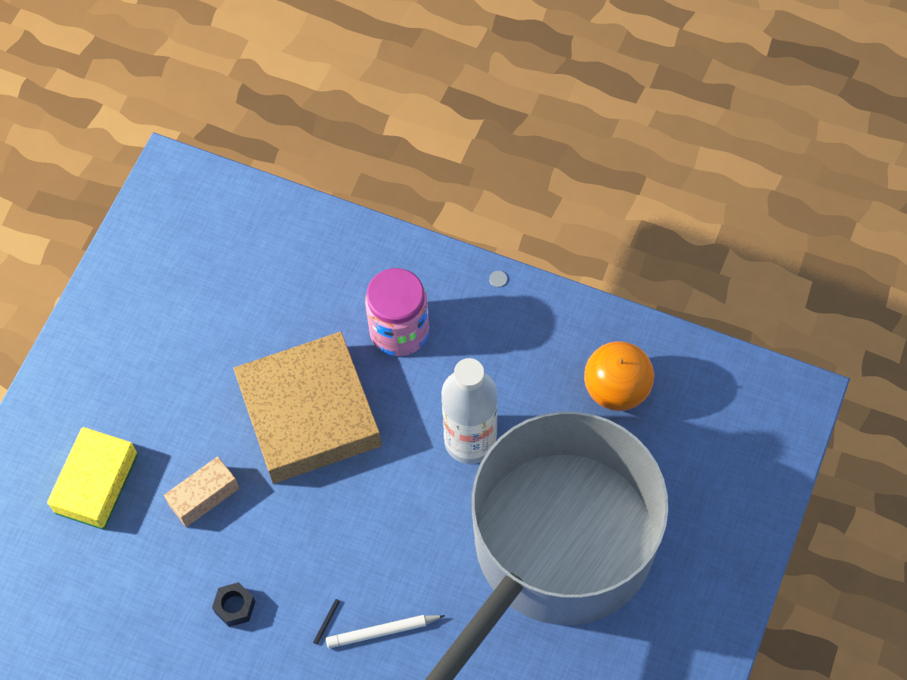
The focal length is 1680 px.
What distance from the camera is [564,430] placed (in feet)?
5.846

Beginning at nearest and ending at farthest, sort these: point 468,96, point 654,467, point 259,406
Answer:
point 654,467
point 259,406
point 468,96

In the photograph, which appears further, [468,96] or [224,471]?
[468,96]

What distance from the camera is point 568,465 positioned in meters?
1.838

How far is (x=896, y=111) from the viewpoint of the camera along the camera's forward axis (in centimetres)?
281.4

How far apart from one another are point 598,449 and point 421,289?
259mm

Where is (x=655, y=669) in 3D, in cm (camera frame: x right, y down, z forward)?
(21.1, 34.3, 174.6)

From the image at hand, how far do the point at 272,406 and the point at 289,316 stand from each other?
0.135 metres

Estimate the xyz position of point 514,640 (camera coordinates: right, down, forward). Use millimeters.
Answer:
(64, 316, 1761)

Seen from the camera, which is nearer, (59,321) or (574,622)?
(574,622)

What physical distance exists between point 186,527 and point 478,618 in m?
0.366

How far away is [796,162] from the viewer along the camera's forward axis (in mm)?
2776

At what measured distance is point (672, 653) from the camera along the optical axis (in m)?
1.752

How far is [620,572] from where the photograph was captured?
1786 millimetres

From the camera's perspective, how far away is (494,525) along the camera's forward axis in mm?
1810

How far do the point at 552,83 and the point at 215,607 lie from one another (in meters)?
1.369

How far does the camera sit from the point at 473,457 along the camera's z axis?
1827mm
